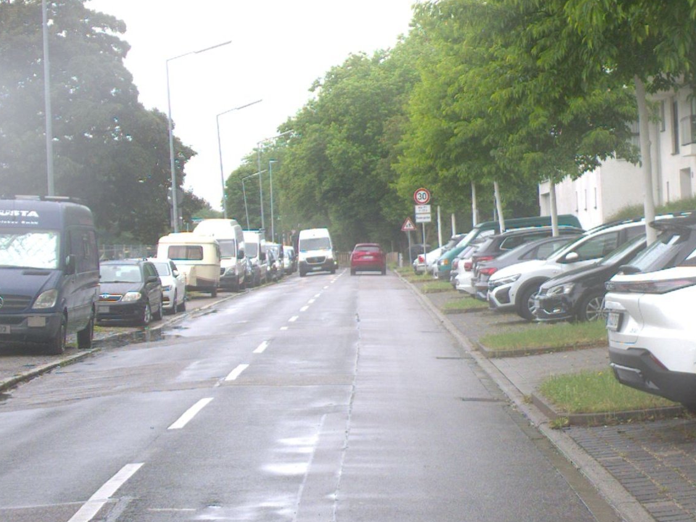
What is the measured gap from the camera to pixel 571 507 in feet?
39.6

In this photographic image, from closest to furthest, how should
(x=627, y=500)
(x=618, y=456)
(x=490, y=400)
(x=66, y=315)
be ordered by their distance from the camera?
1. (x=627, y=500)
2. (x=618, y=456)
3. (x=490, y=400)
4. (x=66, y=315)

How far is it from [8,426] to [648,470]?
8.11m

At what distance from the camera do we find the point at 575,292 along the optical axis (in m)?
31.9

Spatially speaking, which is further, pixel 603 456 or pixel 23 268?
pixel 23 268

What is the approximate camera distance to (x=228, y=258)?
70.7 m

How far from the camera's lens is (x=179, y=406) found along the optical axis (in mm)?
19970

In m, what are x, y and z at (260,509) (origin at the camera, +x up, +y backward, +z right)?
(-1.40, -11.99, -0.50)

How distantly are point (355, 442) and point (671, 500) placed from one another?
399cm

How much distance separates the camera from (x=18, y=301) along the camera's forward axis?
112 ft

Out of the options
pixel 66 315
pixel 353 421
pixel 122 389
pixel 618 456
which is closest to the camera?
pixel 618 456

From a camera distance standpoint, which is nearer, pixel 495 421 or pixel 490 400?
pixel 495 421

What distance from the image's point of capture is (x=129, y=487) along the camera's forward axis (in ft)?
43.5

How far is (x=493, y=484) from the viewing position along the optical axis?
514 inches

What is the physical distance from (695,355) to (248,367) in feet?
39.7

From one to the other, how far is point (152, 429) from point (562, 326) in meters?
12.9

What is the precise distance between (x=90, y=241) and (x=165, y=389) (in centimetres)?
1310

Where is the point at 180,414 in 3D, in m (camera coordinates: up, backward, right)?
(-1.37, -19.00, -1.50)

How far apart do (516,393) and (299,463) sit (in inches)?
317

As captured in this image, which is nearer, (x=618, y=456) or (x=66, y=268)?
(x=618, y=456)

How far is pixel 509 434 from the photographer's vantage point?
664 inches

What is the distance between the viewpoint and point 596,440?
15.9 m

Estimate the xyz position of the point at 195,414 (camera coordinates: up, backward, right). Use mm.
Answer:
(-1355, -18824, -1360)
